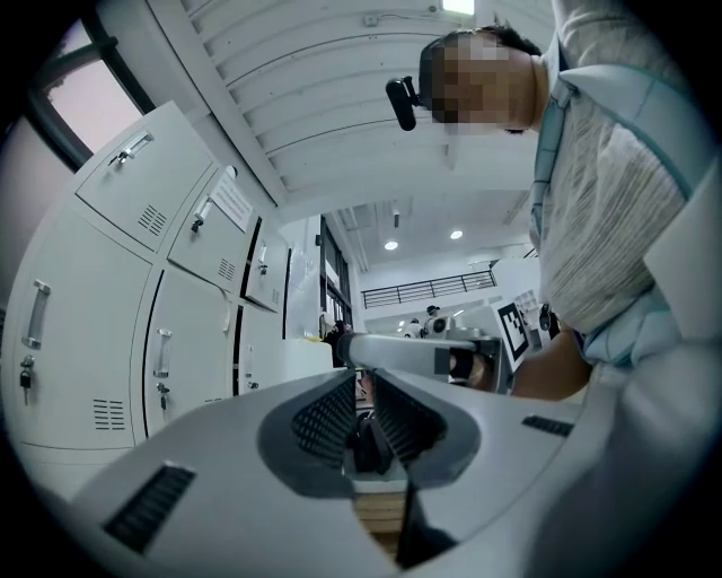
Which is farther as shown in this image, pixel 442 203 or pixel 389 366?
pixel 442 203

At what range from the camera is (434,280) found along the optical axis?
6384 mm

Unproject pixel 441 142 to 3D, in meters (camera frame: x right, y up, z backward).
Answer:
(0.769, 1.447, -1.264)

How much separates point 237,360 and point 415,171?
80.75 inches

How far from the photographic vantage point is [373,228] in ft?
17.336

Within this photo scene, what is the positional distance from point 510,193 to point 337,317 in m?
6.258

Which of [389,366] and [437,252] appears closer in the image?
[389,366]

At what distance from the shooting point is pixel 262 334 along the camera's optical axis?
61.9cm

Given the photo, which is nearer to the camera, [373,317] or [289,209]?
[289,209]

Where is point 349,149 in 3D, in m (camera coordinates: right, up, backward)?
(-0.127, 1.331, -1.331)

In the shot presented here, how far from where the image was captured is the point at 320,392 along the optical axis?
0.076 metres

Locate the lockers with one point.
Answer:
(170, 340)

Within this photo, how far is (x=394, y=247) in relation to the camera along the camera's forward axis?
614.1 cm

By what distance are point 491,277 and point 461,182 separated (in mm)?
6119

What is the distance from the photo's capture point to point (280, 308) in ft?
2.621

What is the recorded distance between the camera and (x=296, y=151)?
127.2 centimetres

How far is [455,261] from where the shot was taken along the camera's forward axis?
641.7 cm

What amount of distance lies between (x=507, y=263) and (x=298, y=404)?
761.0 cm
